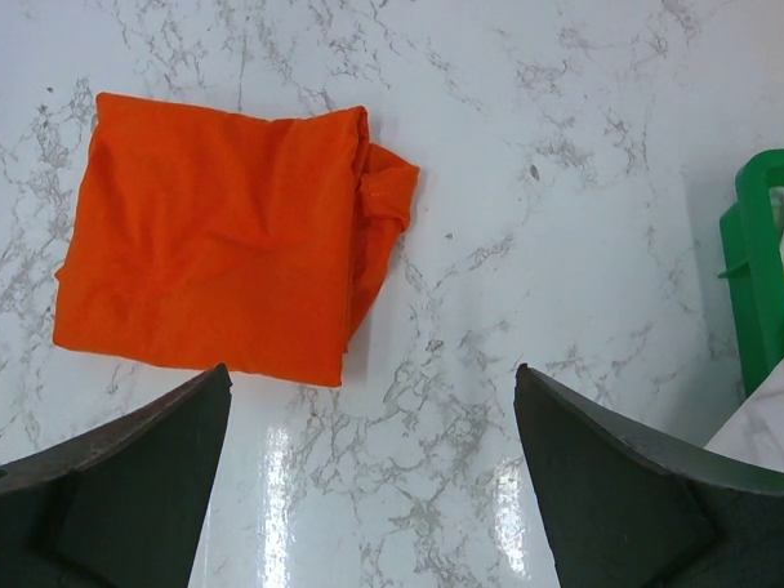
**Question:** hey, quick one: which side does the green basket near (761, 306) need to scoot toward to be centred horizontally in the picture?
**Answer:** left

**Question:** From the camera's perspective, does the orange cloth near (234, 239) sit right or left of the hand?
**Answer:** left

